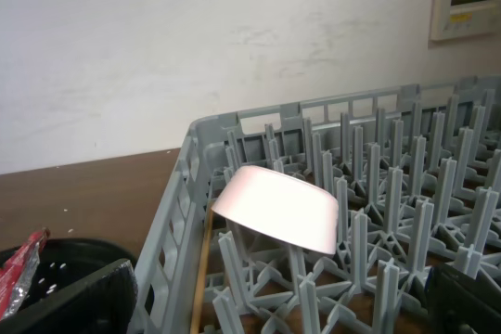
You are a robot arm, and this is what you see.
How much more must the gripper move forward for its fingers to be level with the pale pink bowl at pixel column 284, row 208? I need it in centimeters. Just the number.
12.8
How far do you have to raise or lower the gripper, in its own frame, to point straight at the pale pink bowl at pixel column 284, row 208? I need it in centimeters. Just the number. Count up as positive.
-5.6
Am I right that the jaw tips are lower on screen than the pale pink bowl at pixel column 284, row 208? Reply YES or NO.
YES.
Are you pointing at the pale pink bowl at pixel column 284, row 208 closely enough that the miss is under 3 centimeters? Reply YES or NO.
NO.
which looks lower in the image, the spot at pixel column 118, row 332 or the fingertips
The spot at pixel column 118, row 332.
